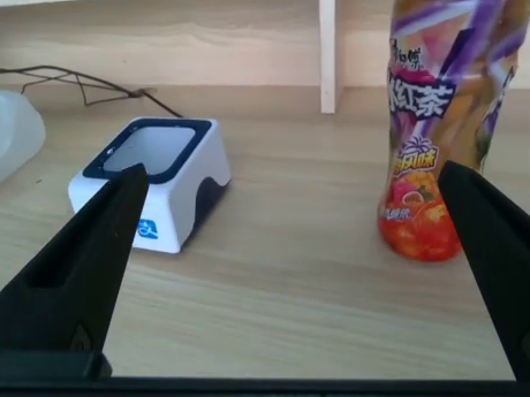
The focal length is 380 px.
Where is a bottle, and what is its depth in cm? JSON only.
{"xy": [460, 21], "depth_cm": 17.7}
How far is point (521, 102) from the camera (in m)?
0.468
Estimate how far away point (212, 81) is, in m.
0.640
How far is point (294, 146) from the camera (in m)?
0.432
